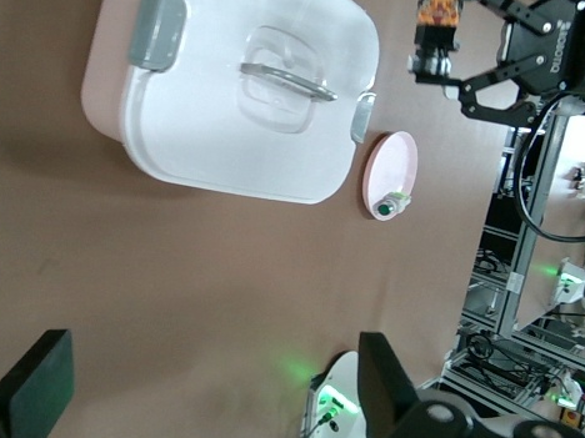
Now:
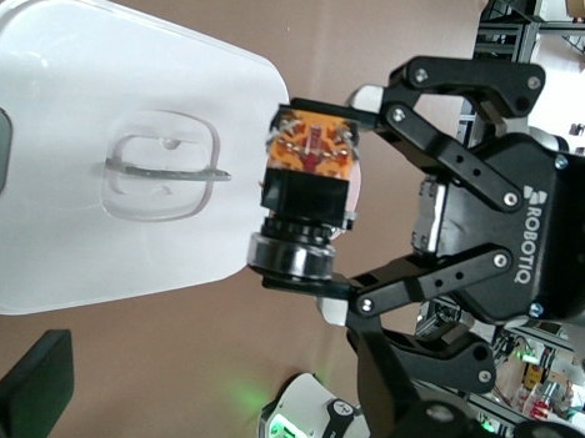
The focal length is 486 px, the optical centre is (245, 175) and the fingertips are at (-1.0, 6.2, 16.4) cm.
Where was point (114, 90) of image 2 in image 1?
[255, 4]
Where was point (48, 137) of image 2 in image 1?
[208, 30]
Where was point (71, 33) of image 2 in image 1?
out of view
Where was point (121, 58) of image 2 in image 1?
out of view
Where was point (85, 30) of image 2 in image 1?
out of view
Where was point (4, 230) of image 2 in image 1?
[169, 99]
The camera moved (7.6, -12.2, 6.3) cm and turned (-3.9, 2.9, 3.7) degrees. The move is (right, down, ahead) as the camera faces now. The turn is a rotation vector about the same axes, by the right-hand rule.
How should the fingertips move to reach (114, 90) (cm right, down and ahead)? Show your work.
Same point in image 1: (255, 4)
Lens distortion: small
Without the rotation = (255, 4) rotated by (3.9, -2.9, -3.7) degrees = (218, -34)
Shift in y = -34 − 90 = -124 px
Pixels from centre = -34 − 175 = -209 px
Depth = (focal length × move down − pixels from centre × move ahead) / shift = (486 × (-12.2) − (-209) × 6.3) / (-124) = (-5929.2 − (-1316.7)) / (-124) = -4612.5 / (-124) = 37.2 cm
Right of the camera = (x − centre x) × depth / focal length = (114 − 245) × 37.2 / 486 = -10.0 cm
Down from the camera = (y − centre y) × depth / focal length = (90 − 175) × 37.2 / 486 = -6.5 cm
Offset = (right, down, depth) − fingertips = (-10.0, -6.5, 37.2) − (-1.0, 6.2, 16.4) = (-9.0, -12.7, 20.8) cm
Would closing now pinch that exact spot? no
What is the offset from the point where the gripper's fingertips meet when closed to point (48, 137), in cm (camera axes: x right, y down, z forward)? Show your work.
Same point in image 1: (208, 30)
Lens distortion: small
Without the rotation = (208, 30) rotated by (3.9, -2.9, -3.7) degrees = (171, -4)
Shift in y = -4 − 137 = -141 px
Pixels from centre = -4 − 175 = -179 px
Depth = (focal length × move down − pixels from centre × move ahead) / shift = (486 × (-12.2) − (-179) × 6.3) / (-141) = (-5929.2 − (-1127.7)) / (-141) = -4801.5 / (-141) = 34.1 cm
Right of the camera = (x − centre x) × depth / focal length = (48 − 245) × 34.1 / 486 = -13.8 cm
Down from the camera = (y − centre y) × depth / focal length = (137 − 175) × 34.1 / 486 = -2.7 cm
Offset = (right, down, depth) − fingertips = (-13.8, -2.7, 34.1) − (-1.0, 6.2, 16.4) = (-12.8, -8.9, 17.7) cm
Would closing now pinch that exact spot? no
